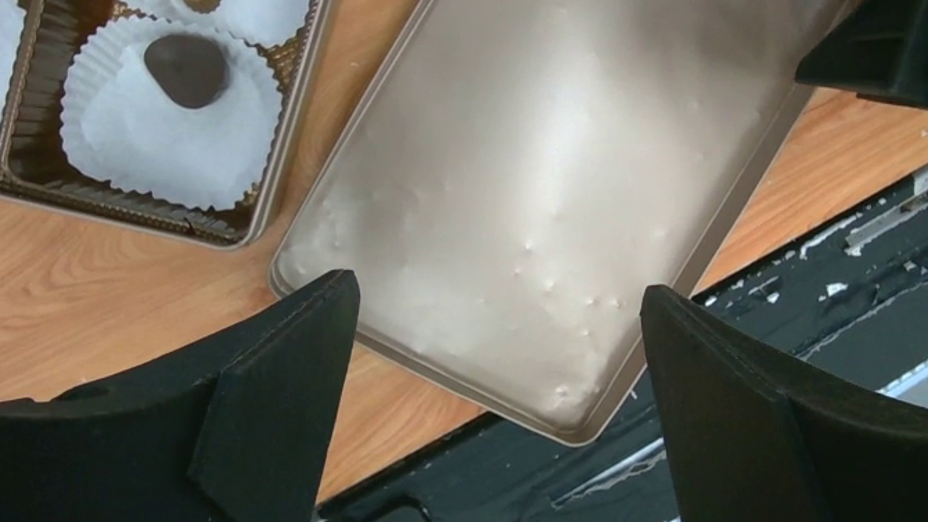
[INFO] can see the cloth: No.
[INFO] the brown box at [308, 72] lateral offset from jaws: 8.1 cm left.
